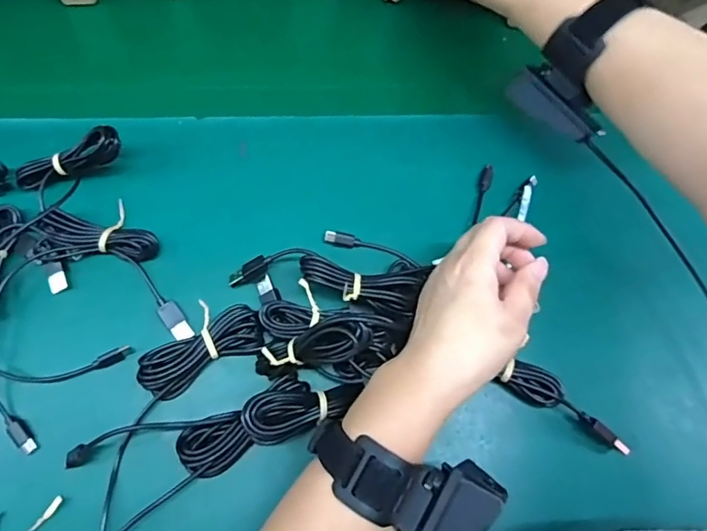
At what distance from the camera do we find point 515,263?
0.375 metres

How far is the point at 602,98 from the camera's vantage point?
0.342 meters

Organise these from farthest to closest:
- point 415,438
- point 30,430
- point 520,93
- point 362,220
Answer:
point 362,220 > point 520,93 > point 30,430 > point 415,438

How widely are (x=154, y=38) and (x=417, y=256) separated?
34.6 cm

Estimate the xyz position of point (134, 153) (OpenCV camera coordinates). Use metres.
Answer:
(-0.182, -0.093, 0.399)

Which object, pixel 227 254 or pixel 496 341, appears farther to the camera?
pixel 227 254

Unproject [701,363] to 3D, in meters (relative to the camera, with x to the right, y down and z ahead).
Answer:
(0.240, 0.064, 0.401)

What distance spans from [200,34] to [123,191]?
213mm

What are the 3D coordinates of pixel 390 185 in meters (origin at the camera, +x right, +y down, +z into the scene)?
(0.029, -0.070, 0.437)

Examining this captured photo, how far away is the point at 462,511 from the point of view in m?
0.296

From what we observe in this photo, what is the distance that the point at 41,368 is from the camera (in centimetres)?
35.0

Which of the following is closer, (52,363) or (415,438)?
(415,438)

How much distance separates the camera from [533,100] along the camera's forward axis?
0.385m

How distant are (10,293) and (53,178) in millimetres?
91

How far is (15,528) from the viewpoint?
1.046 ft

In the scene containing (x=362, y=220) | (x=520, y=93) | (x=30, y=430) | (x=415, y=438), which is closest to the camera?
(x=415, y=438)

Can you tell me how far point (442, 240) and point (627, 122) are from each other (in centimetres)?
15.3

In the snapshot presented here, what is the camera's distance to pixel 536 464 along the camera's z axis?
0.379m

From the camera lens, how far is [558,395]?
37.1cm

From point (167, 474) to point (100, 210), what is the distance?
0.197m

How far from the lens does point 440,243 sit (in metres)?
0.426

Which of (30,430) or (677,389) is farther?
(677,389)

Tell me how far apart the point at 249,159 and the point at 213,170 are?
1.24 inches
